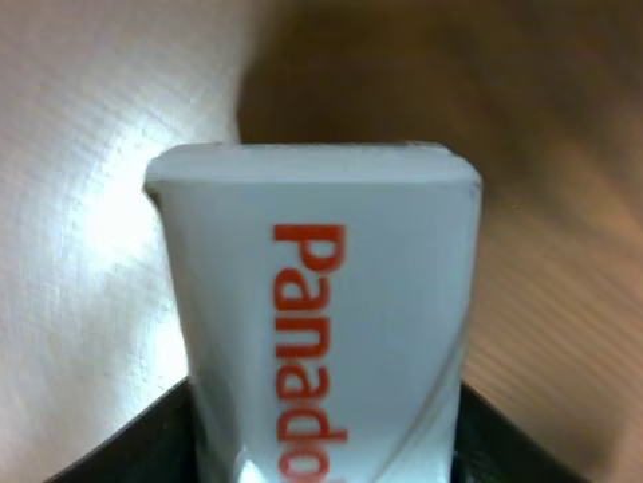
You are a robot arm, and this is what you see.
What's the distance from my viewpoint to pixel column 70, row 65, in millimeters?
approximately 99 millimeters
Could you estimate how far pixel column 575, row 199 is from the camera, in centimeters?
approximately 12.5 centimeters
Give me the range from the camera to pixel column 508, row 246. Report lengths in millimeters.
approximately 131 millimeters
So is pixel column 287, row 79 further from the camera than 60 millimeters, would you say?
yes
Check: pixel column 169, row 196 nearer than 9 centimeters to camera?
yes
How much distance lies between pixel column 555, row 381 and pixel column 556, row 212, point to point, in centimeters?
approximately 6.9 centimeters
